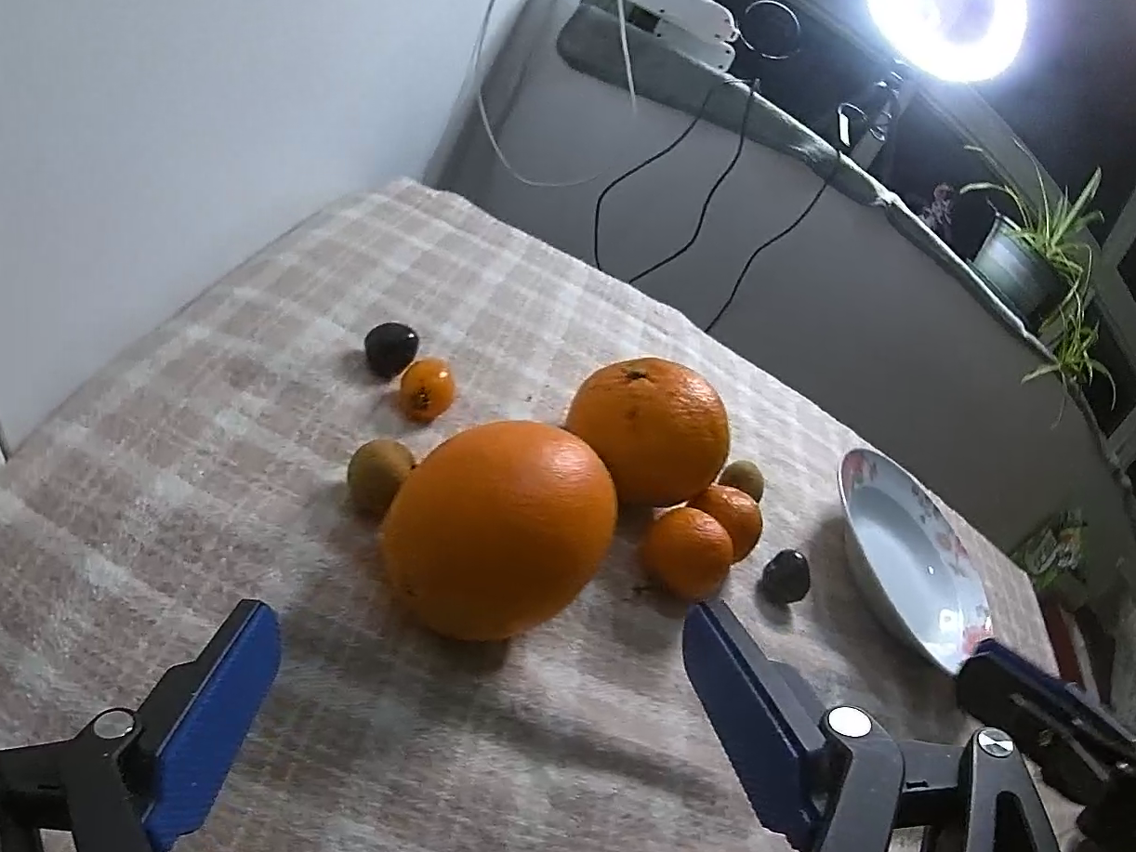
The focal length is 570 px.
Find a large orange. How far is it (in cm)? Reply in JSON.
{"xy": [495, 530], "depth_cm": 14.8}
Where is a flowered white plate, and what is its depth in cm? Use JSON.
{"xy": [919, 580], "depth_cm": 30.7}
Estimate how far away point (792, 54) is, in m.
1.01
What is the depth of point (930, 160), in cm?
94.6
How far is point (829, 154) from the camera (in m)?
0.50
